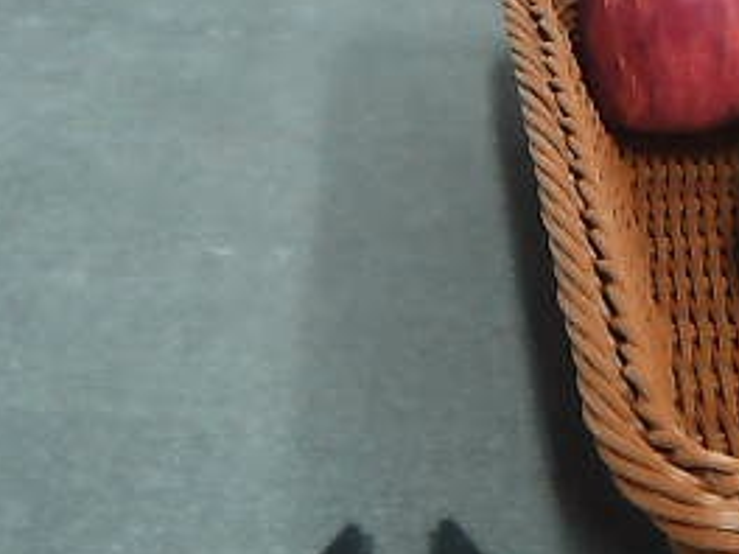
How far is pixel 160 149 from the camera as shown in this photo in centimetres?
41.8

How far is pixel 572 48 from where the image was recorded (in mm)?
403

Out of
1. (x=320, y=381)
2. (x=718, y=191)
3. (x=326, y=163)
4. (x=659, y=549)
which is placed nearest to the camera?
(x=659, y=549)

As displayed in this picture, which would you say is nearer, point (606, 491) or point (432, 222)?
point (606, 491)

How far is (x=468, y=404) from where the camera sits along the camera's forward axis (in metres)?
0.317

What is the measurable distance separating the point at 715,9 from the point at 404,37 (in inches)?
6.30

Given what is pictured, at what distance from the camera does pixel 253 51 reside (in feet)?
1.585

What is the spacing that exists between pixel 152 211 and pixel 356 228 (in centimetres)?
6.2

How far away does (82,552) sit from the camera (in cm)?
27.3

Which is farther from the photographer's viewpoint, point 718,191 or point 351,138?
point 351,138

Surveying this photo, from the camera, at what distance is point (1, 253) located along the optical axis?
364 millimetres

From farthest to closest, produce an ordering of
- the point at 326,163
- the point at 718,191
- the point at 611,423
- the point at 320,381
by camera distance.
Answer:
the point at 326,163 > the point at 718,191 > the point at 320,381 > the point at 611,423

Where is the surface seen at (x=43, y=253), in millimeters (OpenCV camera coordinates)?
(-93, -7, 365)

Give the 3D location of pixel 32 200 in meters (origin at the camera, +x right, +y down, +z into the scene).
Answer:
(-0.102, -0.024, 0.389)

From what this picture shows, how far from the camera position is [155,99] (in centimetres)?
44.8

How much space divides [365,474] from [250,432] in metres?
0.031

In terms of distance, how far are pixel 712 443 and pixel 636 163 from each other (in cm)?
13.0

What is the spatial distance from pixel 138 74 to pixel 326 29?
8.2 centimetres

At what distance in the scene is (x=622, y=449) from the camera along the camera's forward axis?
22.3cm

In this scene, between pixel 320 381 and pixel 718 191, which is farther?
pixel 718 191

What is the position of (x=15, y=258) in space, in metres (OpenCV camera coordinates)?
(-0.100, -0.005, 0.363)

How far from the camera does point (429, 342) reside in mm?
337
